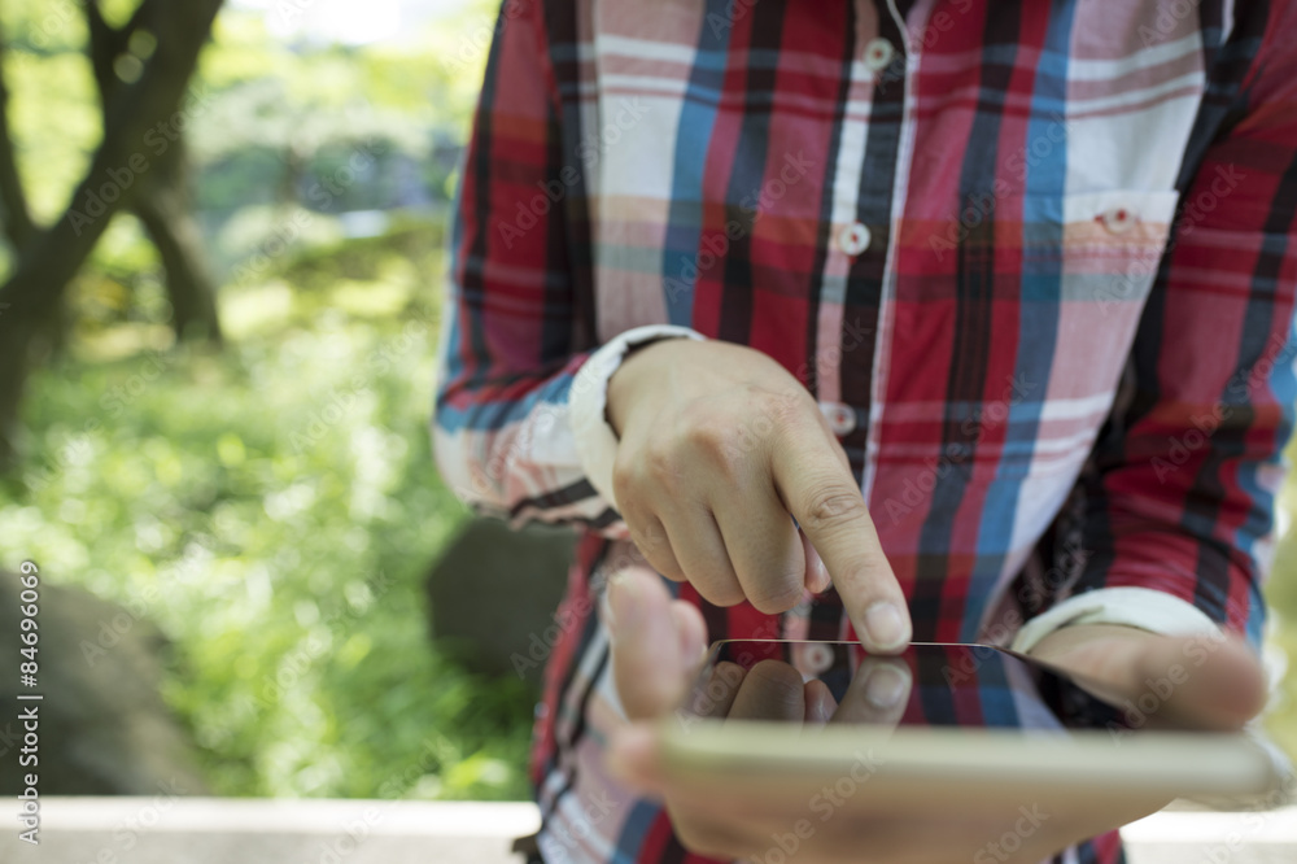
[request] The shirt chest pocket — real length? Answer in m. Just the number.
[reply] 0.140
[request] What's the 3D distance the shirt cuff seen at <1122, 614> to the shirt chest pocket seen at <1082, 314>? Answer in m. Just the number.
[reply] 0.141
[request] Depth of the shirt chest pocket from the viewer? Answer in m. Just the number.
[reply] 0.546
